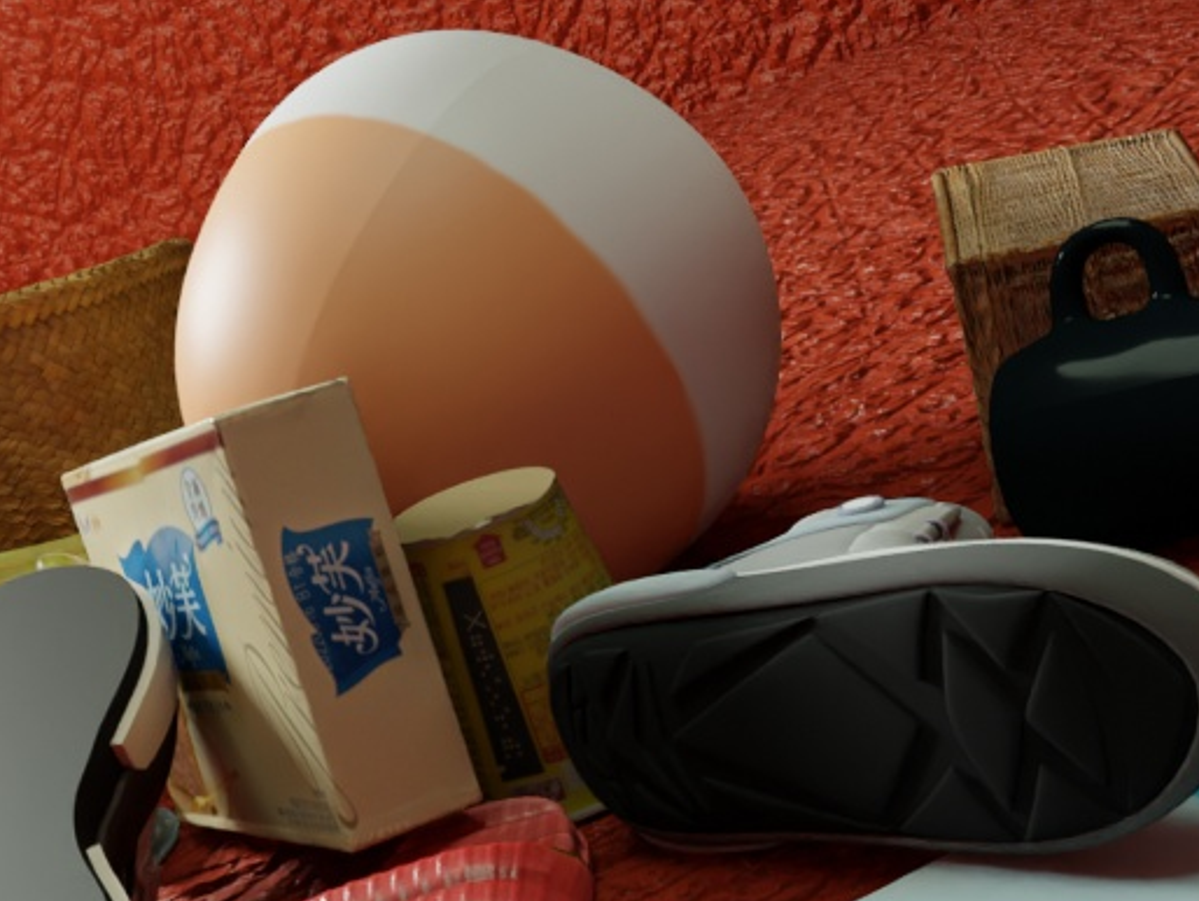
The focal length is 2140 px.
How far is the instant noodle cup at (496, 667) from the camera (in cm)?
78.8
